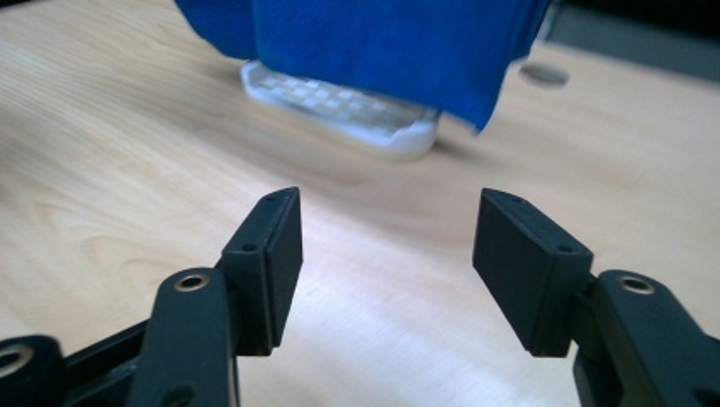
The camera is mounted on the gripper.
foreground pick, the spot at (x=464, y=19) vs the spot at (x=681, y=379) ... spot at (x=681, y=379)
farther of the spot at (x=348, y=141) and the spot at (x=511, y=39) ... spot at (x=348, y=141)
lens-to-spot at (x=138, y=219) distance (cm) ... 21.7
